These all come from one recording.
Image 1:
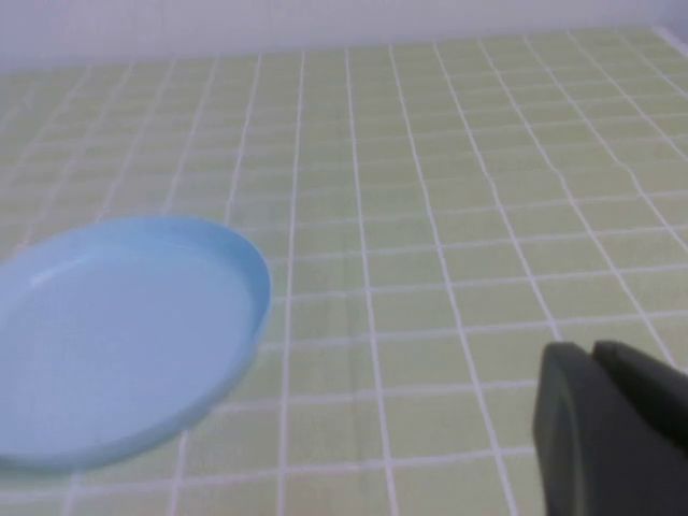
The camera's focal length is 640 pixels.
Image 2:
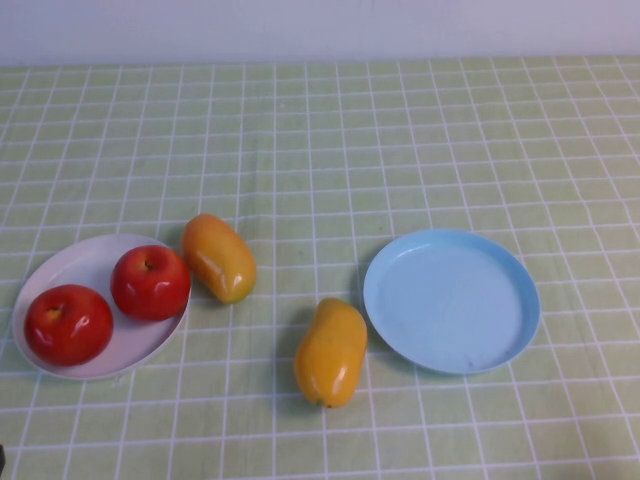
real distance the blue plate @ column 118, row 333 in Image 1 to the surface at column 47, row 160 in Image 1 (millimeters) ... 238
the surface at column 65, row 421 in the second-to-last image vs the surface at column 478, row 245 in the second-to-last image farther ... surface at column 478, row 245 in the second-to-last image
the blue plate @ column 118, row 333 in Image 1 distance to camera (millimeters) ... 362
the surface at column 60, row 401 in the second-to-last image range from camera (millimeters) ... 326
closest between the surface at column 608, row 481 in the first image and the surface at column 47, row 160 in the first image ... surface at column 608, row 481 in the first image
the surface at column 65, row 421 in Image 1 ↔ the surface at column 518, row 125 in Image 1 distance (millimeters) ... 406
